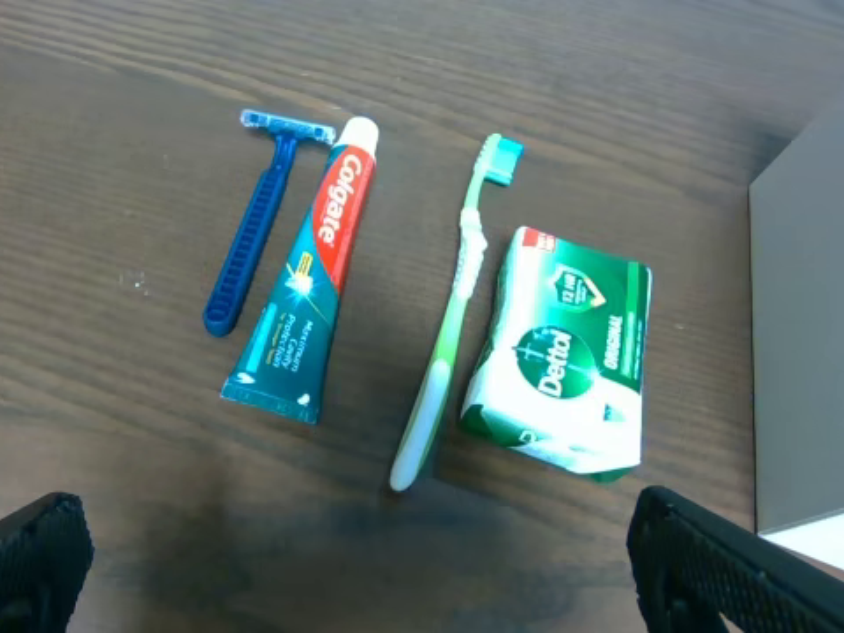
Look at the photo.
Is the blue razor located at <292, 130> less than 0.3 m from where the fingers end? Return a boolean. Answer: True
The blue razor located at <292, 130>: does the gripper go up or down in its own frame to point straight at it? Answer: Up
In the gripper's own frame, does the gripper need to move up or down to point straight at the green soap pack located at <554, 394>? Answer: Down
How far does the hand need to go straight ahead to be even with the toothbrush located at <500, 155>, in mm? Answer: 213 mm
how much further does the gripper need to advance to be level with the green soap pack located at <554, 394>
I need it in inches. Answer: 3.4 in
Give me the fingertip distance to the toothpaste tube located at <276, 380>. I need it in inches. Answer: 4.4 in
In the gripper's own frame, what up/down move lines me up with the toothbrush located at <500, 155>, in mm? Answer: 21 mm up
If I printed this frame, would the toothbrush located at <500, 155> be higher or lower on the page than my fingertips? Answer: Higher
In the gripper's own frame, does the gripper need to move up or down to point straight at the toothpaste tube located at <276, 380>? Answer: Down
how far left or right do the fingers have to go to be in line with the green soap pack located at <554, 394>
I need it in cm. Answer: 6.9 cm to the right
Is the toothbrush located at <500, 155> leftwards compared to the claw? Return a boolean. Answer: False
